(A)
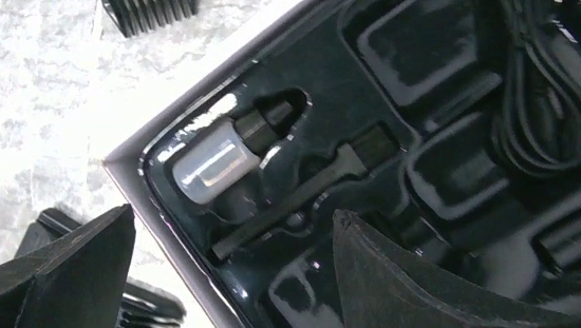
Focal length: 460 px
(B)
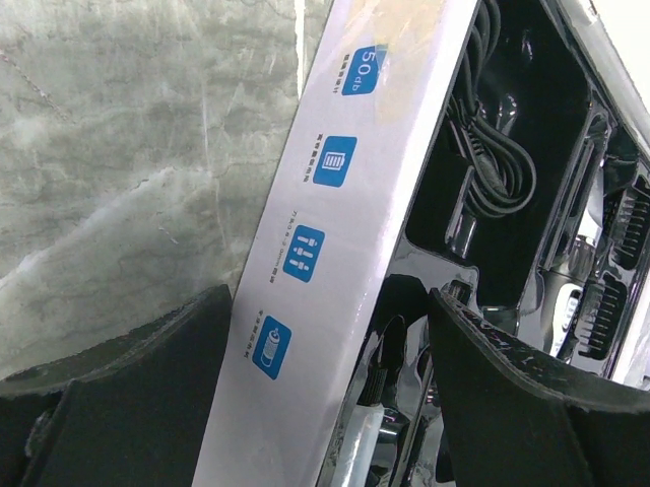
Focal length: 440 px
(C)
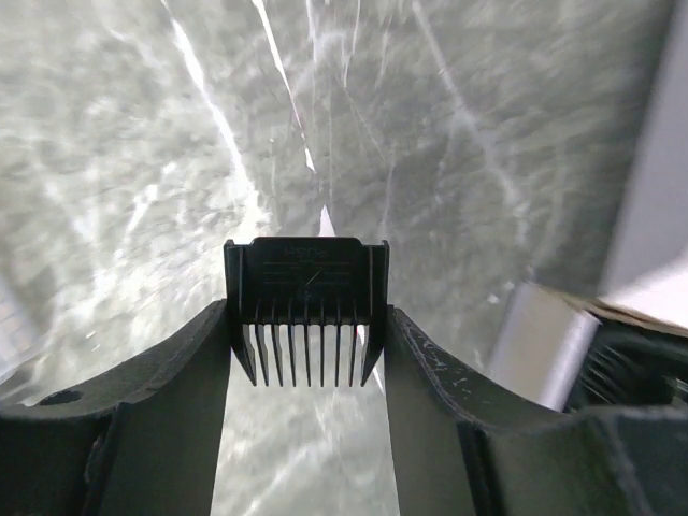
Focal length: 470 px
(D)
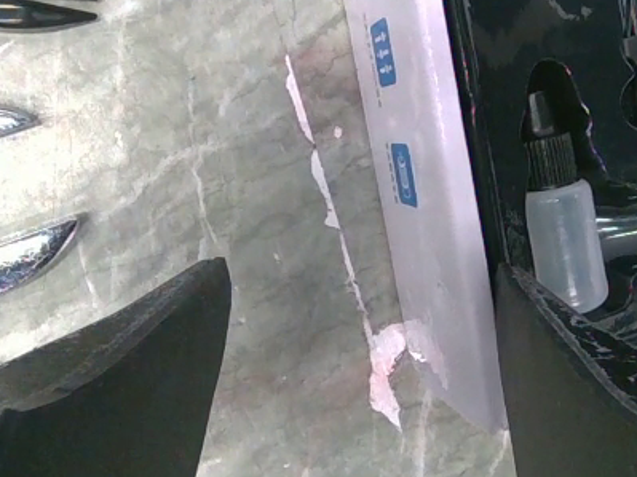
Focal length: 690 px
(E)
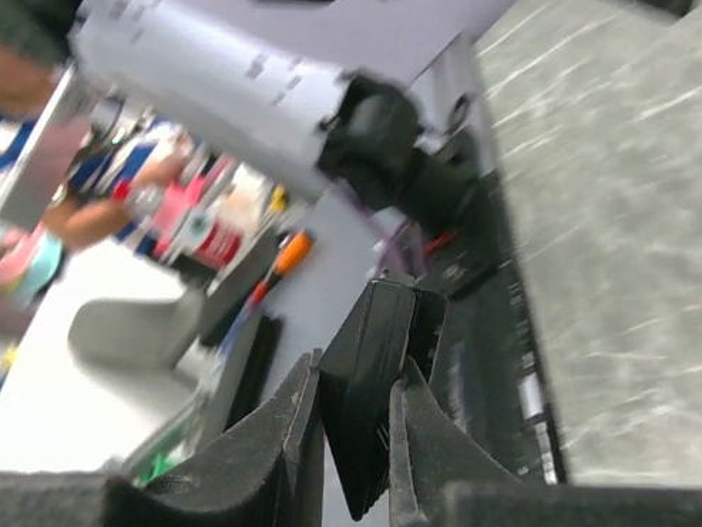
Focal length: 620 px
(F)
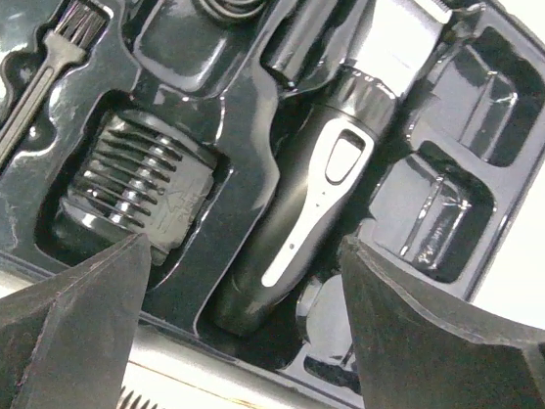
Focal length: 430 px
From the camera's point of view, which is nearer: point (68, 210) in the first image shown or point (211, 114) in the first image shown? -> point (211, 114) in the first image shown
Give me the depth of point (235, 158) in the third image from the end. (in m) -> around 0.191 meters
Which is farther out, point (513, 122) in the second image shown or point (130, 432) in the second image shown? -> point (513, 122) in the second image shown
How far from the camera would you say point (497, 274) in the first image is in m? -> around 0.167 meters
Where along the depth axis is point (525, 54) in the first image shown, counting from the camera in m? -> around 0.169 meters
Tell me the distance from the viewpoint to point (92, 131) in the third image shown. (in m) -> around 0.223 meters
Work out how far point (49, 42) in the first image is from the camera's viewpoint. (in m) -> around 0.234 meters
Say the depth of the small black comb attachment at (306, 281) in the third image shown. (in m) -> around 0.140 meters
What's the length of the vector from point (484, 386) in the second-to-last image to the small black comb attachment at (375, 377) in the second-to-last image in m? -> around 0.322 meters
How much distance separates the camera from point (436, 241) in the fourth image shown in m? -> around 0.157 meters
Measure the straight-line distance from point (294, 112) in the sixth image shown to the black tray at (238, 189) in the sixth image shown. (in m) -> around 0.043 meters
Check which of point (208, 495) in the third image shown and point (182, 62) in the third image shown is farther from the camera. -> point (182, 62) in the third image shown
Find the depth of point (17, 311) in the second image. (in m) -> around 0.119 meters
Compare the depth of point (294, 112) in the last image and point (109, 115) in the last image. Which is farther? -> point (294, 112) in the last image
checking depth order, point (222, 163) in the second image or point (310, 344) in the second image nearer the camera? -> point (310, 344) in the second image
